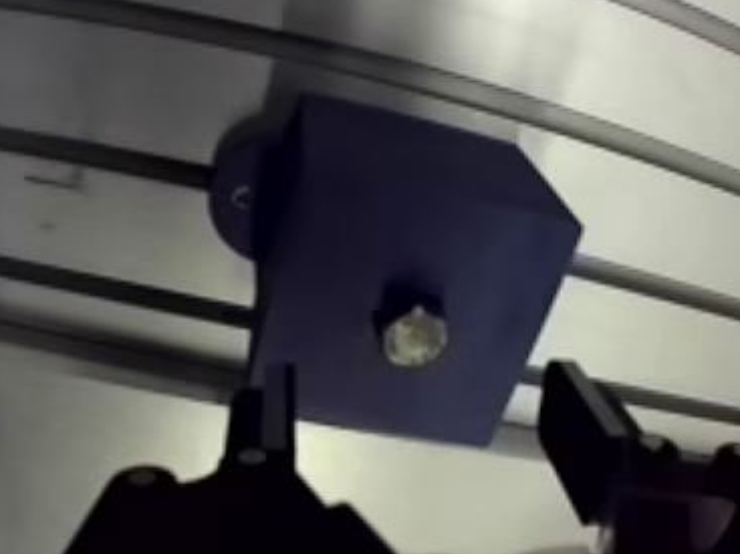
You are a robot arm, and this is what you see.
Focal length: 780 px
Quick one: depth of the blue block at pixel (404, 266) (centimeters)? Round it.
It's roughly 20 cm from the lens.
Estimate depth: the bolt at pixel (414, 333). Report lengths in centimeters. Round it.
20 cm from the camera.
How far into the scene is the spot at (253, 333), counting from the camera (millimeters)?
Depth: 214 mm.
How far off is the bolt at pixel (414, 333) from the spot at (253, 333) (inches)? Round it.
It's about 2 in.
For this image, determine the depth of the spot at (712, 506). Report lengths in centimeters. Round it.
I'd say 13 cm.
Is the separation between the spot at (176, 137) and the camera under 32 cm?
Yes.
